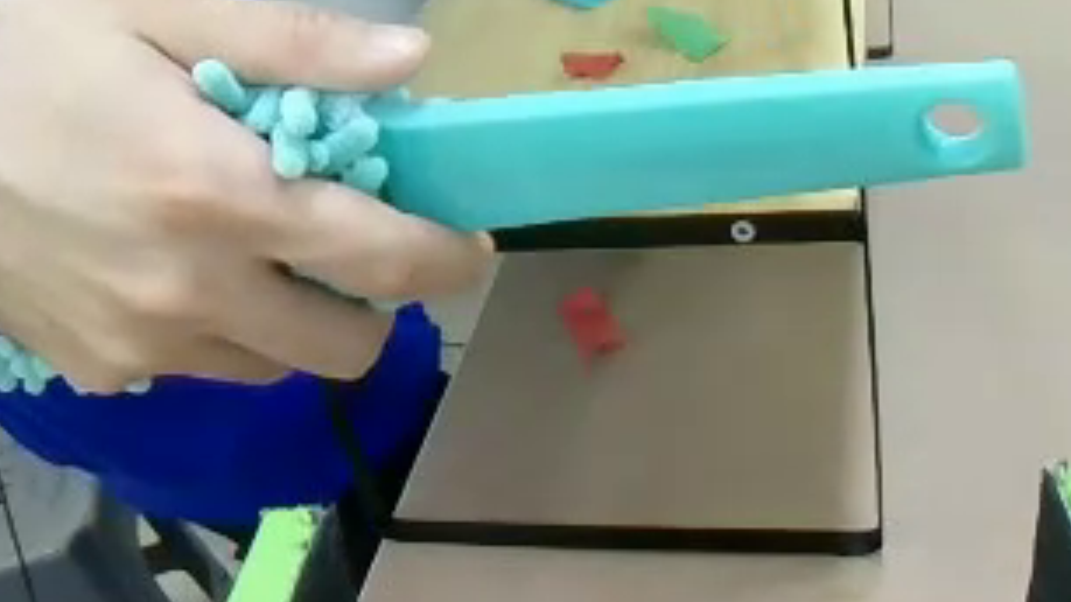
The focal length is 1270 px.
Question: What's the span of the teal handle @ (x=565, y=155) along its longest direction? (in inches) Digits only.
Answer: 5.0

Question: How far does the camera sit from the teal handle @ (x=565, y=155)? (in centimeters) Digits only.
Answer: 25.5

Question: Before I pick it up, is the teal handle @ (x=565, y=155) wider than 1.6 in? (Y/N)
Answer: N.

